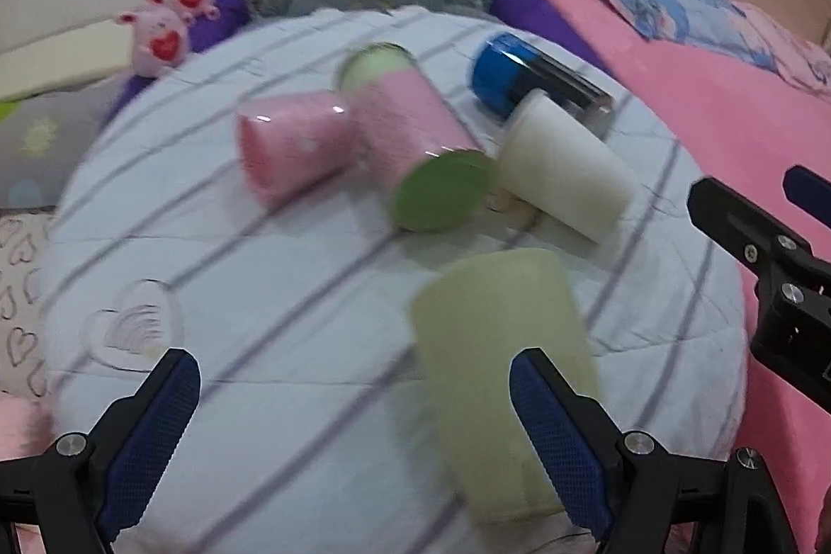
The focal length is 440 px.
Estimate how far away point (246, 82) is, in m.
0.385
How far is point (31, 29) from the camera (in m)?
1.151
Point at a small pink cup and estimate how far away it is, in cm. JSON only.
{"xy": [292, 140], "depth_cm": 25.6}
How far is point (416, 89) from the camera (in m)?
0.264
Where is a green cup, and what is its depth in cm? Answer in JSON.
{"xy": [501, 304], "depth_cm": 16.1}
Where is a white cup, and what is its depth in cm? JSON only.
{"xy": [552, 163], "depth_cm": 23.6}
